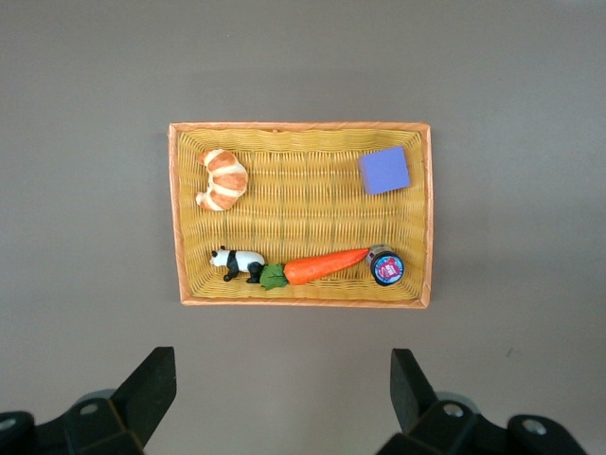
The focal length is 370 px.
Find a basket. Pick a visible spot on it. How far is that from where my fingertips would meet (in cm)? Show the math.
Where the fingertips would meet: pixel (283, 370), depth ≈ 16.4 cm
Basket: pixel (306, 206), depth ≈ 62.0 cm
Forward = object depth − fingertip depth = 62.0 − 16.4 = 45.6 cm
Right of the fingertips ≈ 1.1 cm
Down from the fingertips ≈ -10.5 cm
Total distance = √(forward² + right² + down²) = √(45.6² + 1.1² + (-10.5)²) = 46.8 cm
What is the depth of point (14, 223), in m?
0.641
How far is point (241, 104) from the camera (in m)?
0.608
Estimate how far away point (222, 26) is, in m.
0.594
